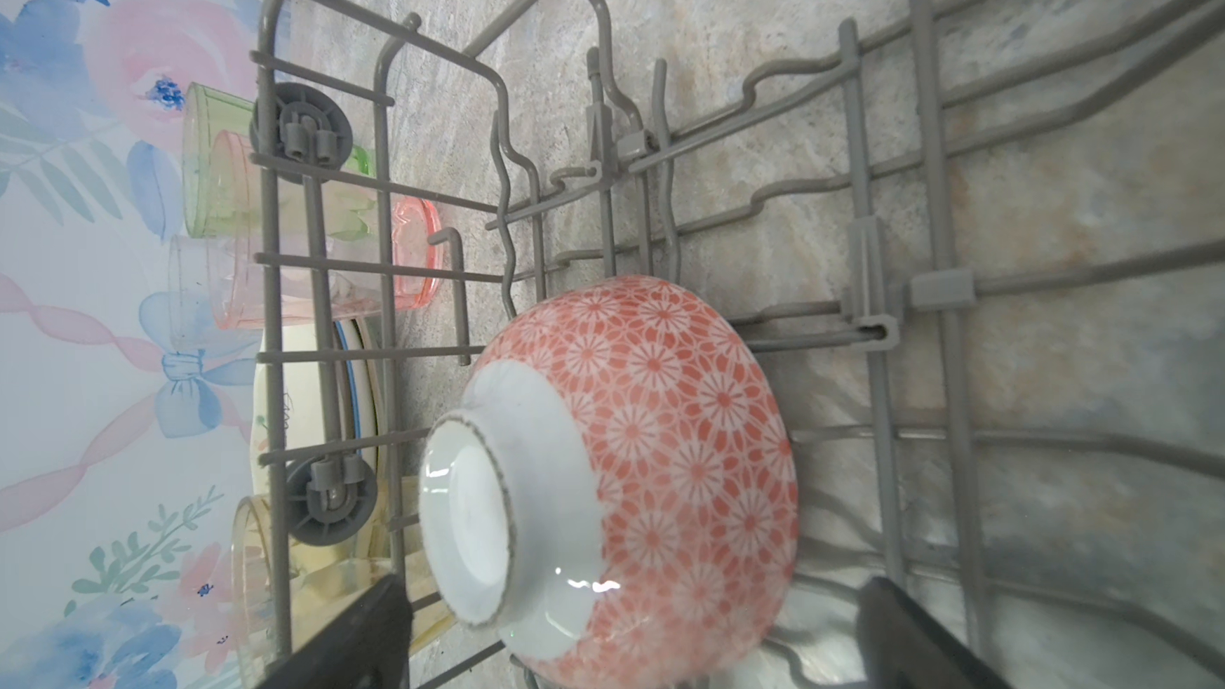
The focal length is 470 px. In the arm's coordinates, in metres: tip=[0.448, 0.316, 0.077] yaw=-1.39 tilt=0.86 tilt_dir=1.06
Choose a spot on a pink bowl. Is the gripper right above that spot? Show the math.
Pink bowl: at (674, 467)
Going straight down, the gripper lands at: (635, 599)
Gap right in the image ≈ 0.005 m
Gap up in the image ≈ 0.024 m
Image right, in the arm's axes = (cos(yaw), sin(yaw)) = (cos(-1.39), sin(-1.39)) = (0.180, -0.984)
Image up, in the arm's axes = (-sin(yaw), cos(yaw)) = (0.984, 0.180)
Move = gap right × image right + gap up × image up = 0.005 × (0.180, -0.984) + 0.024 × (0.984, 0.180) = (0.025, -0.001) m
Goal = tip + move = (0.448, 0.316) + (0.025, -0.001) = (0.473, 0.315) m
Distance to move = √(0.025² + (-0.001)²) = 0.025 m
Lined up (within 0.02 m)? 0.025 ≥ 0.02, so no
